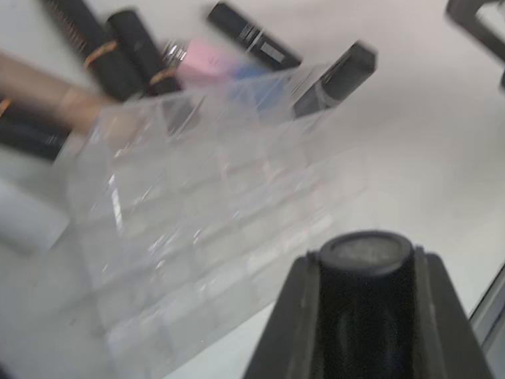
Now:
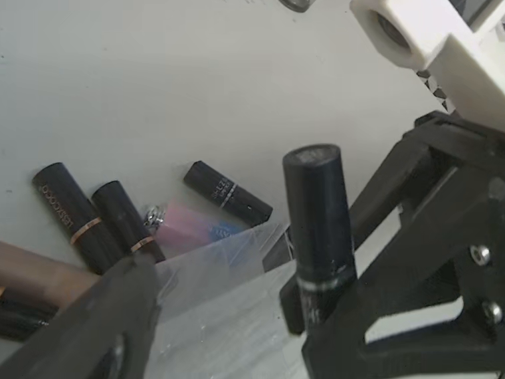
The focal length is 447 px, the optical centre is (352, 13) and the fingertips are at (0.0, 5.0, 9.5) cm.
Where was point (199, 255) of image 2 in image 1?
[223, 92]
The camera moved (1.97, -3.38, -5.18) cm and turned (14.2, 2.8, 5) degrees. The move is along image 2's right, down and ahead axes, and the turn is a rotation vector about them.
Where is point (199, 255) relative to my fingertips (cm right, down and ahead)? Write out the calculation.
Match in image 1: (223, 92)
Lens distortion: small, but non-square pixels can throw off triangulation
Estimated depth ≈ 30.2 cm
Right of the camera ≈ -10.5 cm
Down from the camera ≈ 15.3 cm
Offset = (right, down, depth) - fingertips = (-10.5, 15.3, 30.2) - (0.0, 5.0, 9.5) = (-10.5, 10.3, 20.7) cm
Between the fingers? no
